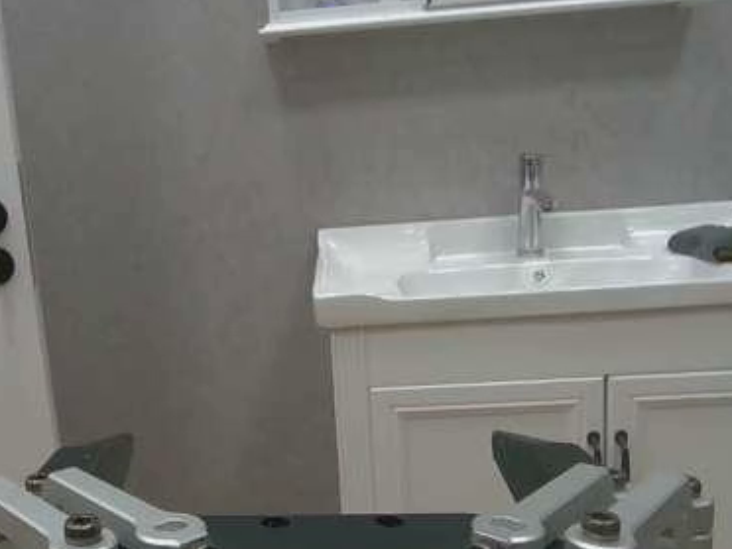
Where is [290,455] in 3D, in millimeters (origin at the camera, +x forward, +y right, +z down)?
(1619, -160, 378)

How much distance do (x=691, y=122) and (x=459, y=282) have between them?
53.9 cm

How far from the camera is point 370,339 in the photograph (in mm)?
1100

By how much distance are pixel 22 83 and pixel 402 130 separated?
705mm

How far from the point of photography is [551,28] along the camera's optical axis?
1471 mm

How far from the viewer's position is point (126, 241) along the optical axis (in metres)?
1.514

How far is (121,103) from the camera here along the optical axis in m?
1.463

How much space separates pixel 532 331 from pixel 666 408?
0.219m

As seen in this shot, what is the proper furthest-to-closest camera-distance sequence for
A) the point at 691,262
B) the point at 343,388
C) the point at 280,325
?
the point at 280,325
the point at 691,262
the point at 343,388

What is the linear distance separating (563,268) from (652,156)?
0.306 metres

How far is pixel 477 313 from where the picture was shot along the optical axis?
1.093 m

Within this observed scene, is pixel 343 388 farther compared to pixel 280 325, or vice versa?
pixel 280 325

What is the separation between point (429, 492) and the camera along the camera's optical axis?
1.153 metres

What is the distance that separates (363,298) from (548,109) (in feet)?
2.107

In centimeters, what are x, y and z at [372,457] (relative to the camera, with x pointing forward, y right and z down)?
(113.7, 0.8, 26.6)

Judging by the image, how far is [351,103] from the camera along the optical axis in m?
1.481

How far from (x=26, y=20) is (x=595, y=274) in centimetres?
116.0

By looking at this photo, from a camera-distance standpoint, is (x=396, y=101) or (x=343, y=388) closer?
(x=343, y=388)

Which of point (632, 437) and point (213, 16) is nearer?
point (632, 437)

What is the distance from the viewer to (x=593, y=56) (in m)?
1.487

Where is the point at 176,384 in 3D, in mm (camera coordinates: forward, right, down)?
(1577, -394, 229)

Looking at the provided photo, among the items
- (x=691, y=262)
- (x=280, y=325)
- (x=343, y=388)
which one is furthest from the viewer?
(x=280, y=325)

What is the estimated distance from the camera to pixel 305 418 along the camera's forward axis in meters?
1.604
